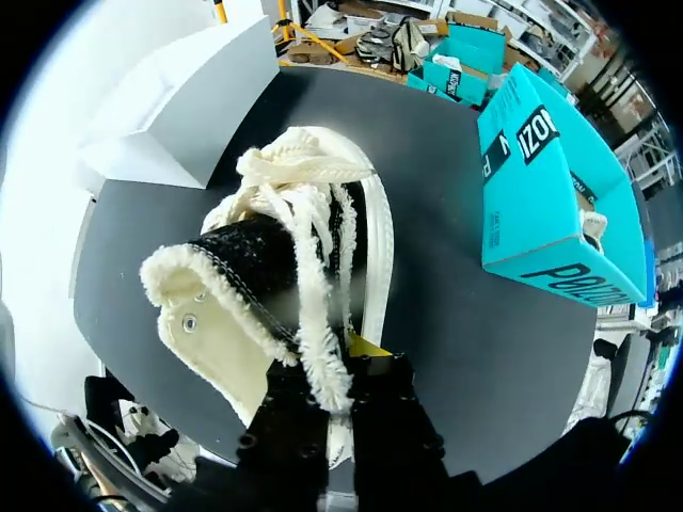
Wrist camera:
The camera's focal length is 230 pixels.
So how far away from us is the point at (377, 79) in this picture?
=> I'd say 322 millimeters.
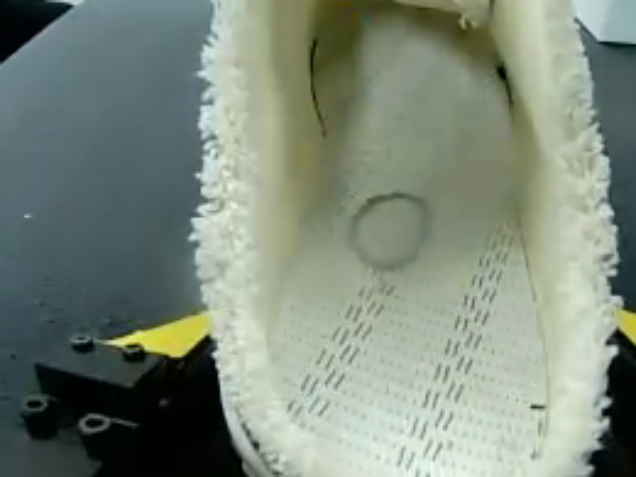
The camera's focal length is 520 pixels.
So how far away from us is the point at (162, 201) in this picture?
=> I'd say 173 millimeters.
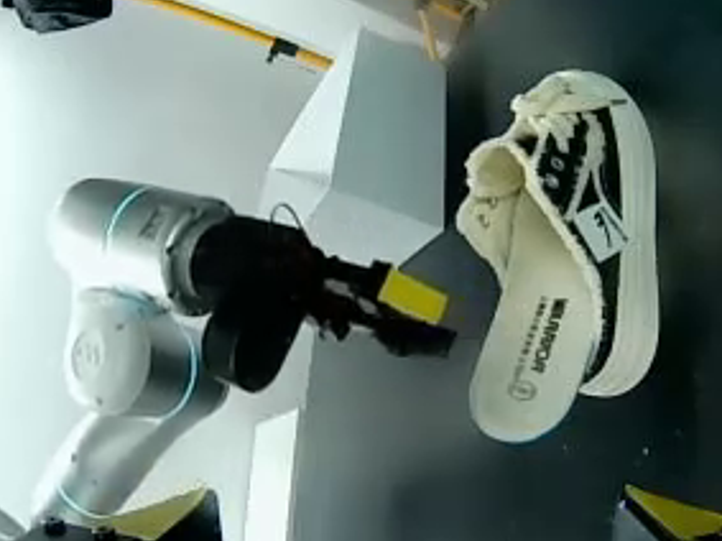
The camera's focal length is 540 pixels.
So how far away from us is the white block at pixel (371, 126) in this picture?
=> I'd say 610 millimeters.
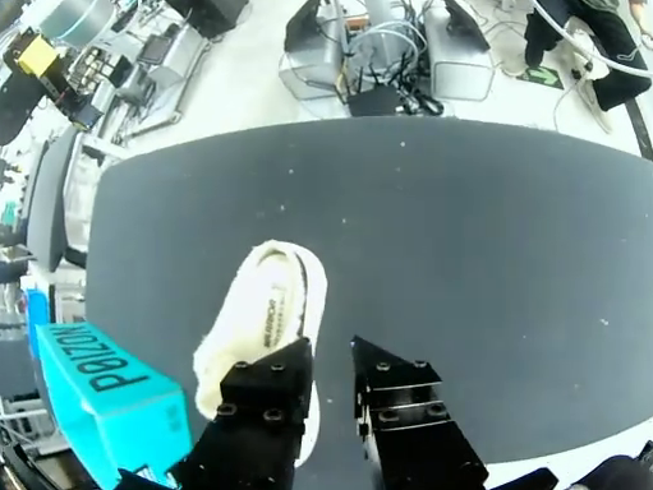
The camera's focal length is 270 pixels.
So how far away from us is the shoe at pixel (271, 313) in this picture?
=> I'd say 253 millimeters.
